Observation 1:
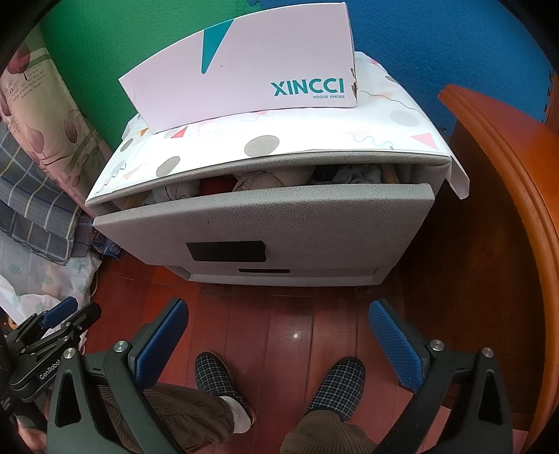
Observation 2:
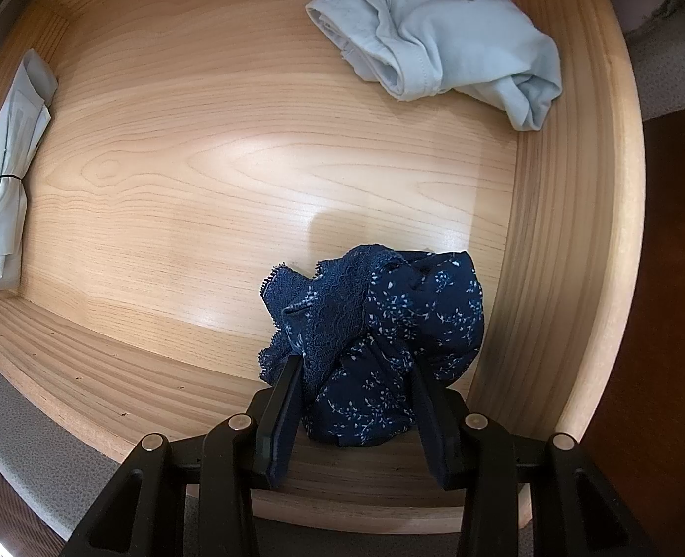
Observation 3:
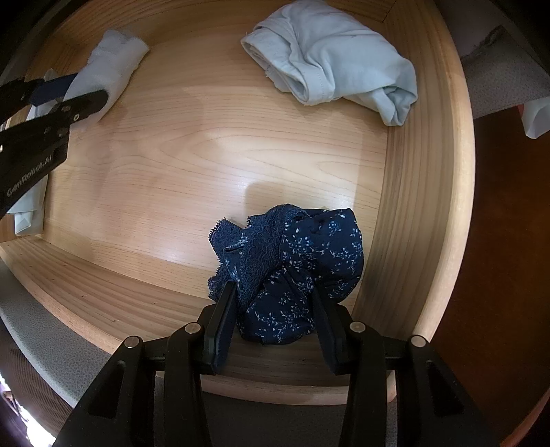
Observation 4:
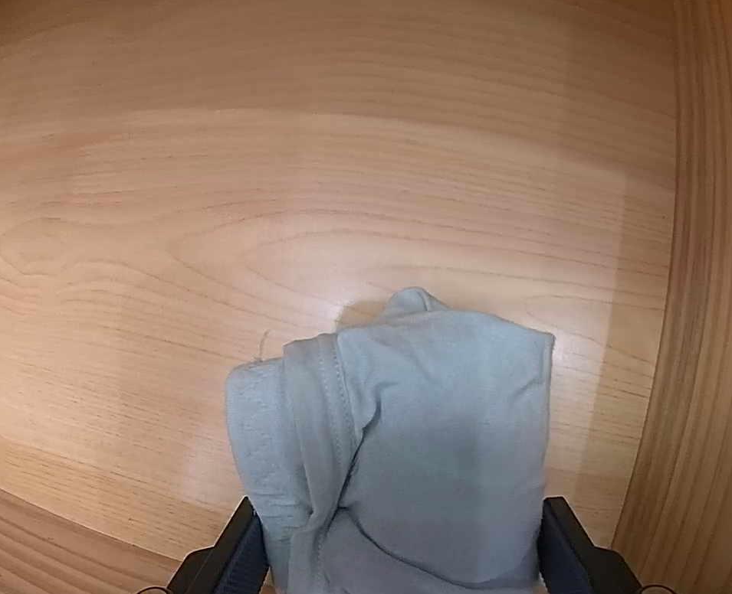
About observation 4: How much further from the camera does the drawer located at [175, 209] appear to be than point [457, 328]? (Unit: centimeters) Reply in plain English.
Relative to point [457, 328], the drawer located at [175, 209] is further back by 5.4 cm.
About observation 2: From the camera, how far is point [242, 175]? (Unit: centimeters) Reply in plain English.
Point [242, 175] is at a depth of 12.5 cm.
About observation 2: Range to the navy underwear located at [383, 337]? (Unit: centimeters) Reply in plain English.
The navy underwear located at [383, 337] appears at a camera distance of 9.5 cm.
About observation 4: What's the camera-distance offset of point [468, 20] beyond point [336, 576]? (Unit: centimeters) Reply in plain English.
Point [468, 20] is farther from the camera than point [336, 576] by 5.6 cm.
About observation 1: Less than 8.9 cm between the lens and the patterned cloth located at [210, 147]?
No
